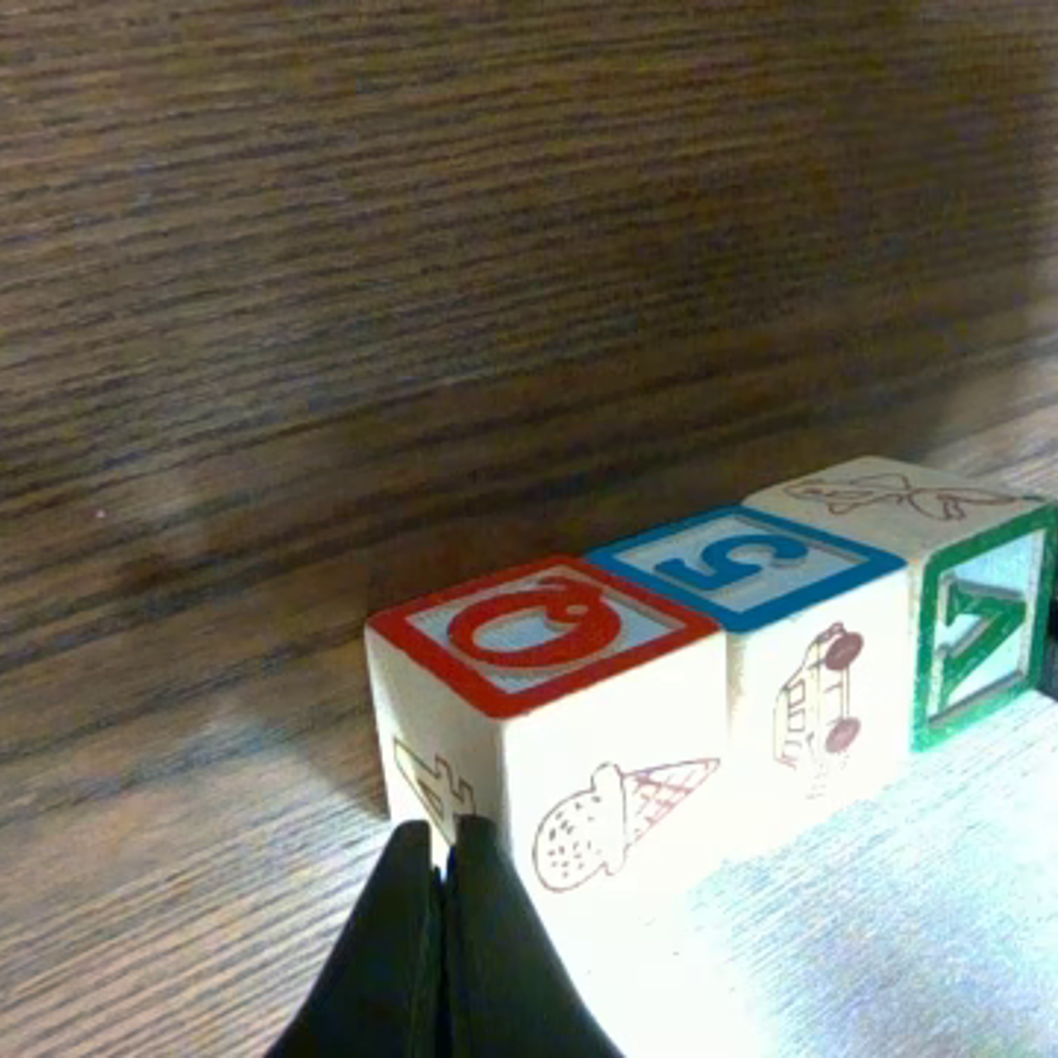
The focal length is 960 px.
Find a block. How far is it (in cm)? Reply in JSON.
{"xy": [968, 530], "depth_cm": 12.2}
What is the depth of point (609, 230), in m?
0.12
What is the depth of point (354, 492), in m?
0.11
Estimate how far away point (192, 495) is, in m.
0.10
